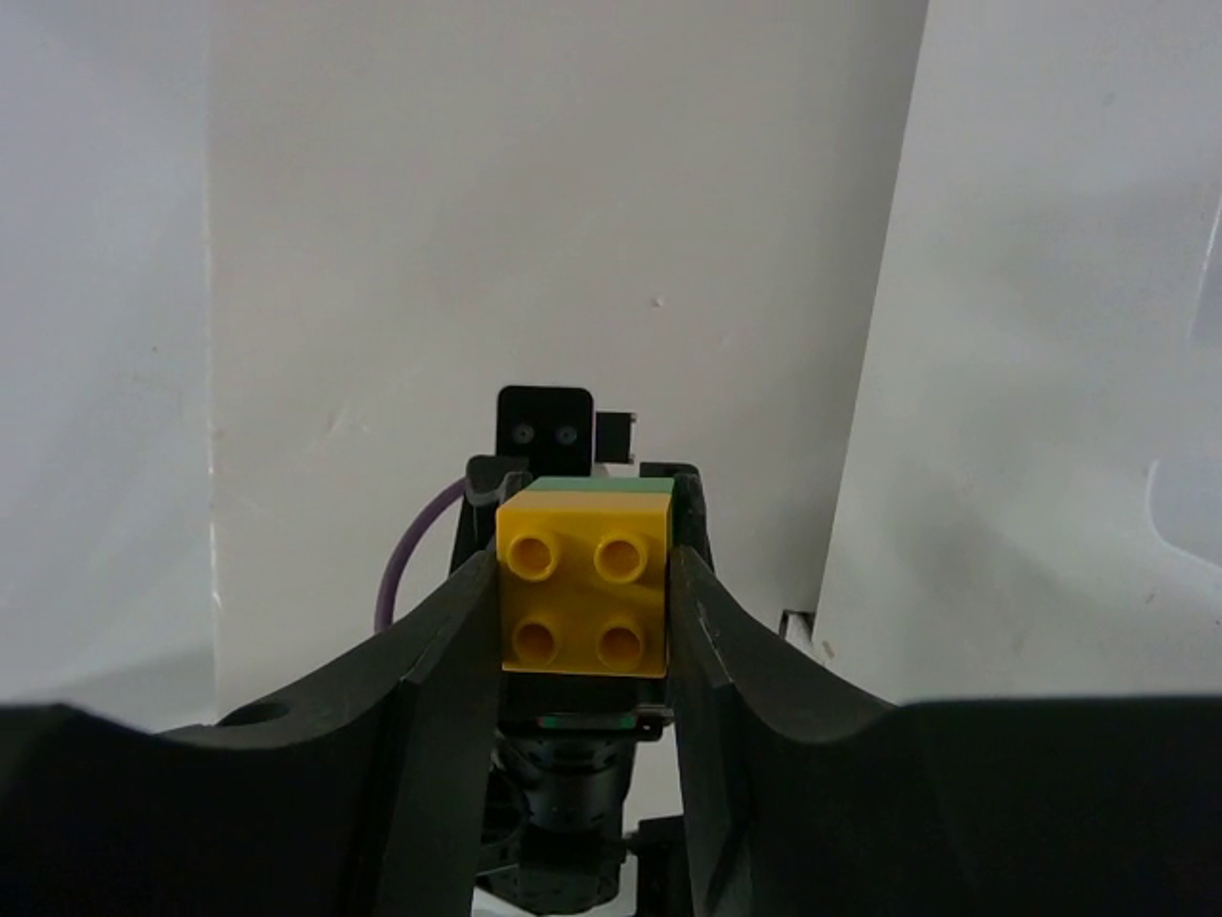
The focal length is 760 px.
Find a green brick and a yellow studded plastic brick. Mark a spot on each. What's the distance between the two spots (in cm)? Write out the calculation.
Green brick: pixel (604, 486), depth ≈ 16.2 cm
Yellow studded plastic brick: pixel (579, 553), depth ≈ 13.9 cm
Difference in the image plane ≈ 1.2 cm
Depth difference = 16.2 − 13.9 = 2.3 cm
Distance = √(difference in the image plane² + depth difference²) = √(1.2² + 2.3²) = 2.6 cm
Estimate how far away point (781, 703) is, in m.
0.072
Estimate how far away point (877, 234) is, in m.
0.639
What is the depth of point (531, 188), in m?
0.624
